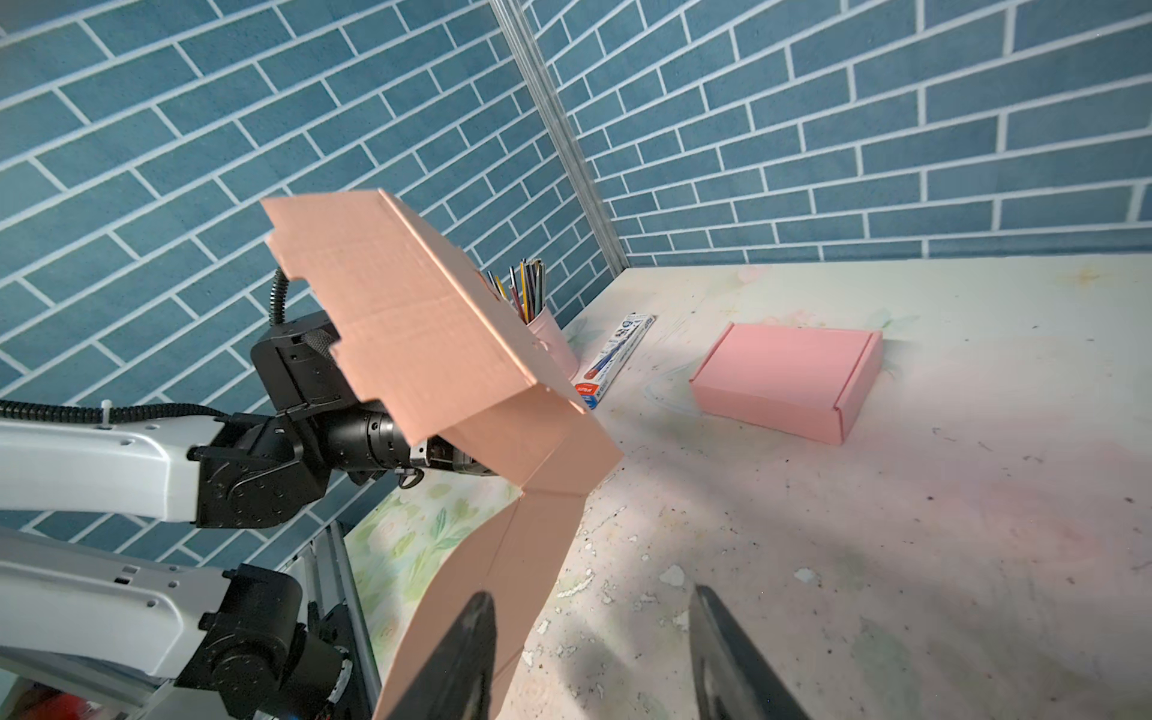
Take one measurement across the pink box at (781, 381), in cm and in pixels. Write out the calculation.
Actual size ~ 10.7 cm
Edges: (770, 427), (796, 328)
Size in pixels = sqrt((796 - 770)**2 + (427 - 328)**2) = 102 px
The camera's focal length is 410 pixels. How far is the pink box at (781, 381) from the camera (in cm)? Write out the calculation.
Depth = focal length * actual size / size in pixels = 410 * 10.7 / 102 = 43.0 cm
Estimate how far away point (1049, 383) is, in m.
0.32
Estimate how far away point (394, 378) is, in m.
0.10
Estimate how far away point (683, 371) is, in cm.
54.2
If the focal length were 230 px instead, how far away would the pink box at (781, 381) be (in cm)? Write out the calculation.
Depth = focal length * actual size / size in pixels = 230 * 10.7 / 102 = 24.1 cm
